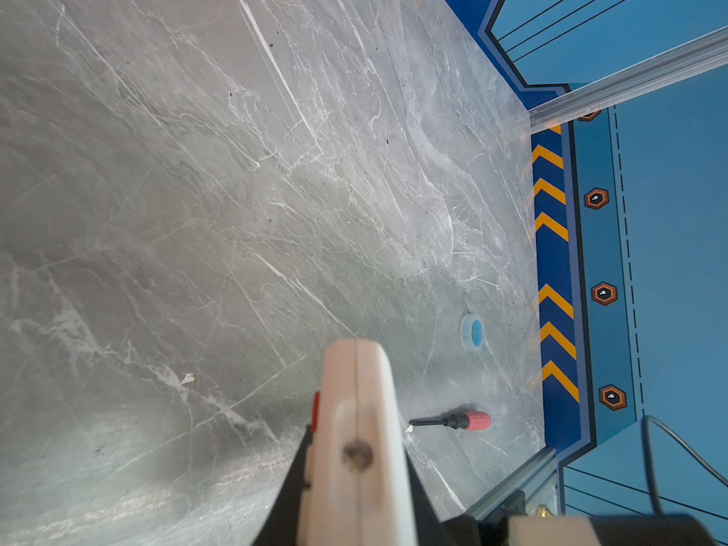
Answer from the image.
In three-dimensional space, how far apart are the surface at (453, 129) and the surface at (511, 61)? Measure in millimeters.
From the surface at (453, 129) to the surface at (511, 61) it is 317 mm.

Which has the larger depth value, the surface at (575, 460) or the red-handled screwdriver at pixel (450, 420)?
Ranking the surface at (575, 460) and the red-handled screwdriver at pixel (450, 420) by depth, the farther comes out as the surface at (575, 460).

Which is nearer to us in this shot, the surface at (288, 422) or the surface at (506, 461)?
Looking at the surface at (288, 422) and the surface at (506, 461), the camera sits closer to the surface at (288, 422).

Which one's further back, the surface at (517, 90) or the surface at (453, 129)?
Given the surface at (517, 90) and the surface at (453, 129), the farther one from the lens is the surface at (517, 90).

